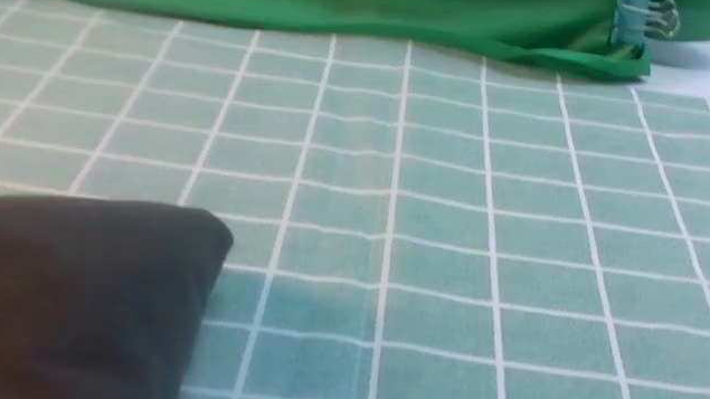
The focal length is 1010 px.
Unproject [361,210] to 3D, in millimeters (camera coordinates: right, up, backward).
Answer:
(3, -5, -478)

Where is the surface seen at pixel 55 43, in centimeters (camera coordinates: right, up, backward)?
(-17.2, 8.9, -60.3)

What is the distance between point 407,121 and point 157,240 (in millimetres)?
225

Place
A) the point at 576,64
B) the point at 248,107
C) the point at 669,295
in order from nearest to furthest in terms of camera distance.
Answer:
the point at 669,295 → the point at 248,107 → the point at 576,64

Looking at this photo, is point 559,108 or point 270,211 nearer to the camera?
point 270,211

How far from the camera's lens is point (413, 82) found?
2.023ft

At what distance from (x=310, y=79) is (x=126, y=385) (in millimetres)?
319

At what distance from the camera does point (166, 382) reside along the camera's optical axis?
1.081ft

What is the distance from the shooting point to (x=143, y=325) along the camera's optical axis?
0.334 meters

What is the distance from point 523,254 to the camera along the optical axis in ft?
1.508

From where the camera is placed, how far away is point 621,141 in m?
0.576

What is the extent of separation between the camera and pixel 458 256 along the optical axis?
45.2cm

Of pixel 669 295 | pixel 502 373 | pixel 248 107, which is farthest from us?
pixel 248 107

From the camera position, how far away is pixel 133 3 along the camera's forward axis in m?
0.664

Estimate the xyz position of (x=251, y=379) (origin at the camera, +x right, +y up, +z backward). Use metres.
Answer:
(-0.038, -0.065, -0.365)

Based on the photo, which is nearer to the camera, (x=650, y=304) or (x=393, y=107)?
(x=650, y=304)

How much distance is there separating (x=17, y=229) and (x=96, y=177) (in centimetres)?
11.9

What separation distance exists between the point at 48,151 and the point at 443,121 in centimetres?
21.2

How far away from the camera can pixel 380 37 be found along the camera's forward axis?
0.671 m

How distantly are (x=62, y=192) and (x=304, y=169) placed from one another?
115 mm

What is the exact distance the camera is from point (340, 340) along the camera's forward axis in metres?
0.391

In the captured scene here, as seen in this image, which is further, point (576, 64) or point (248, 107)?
point (576, 64)

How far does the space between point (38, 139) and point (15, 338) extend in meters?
0.199
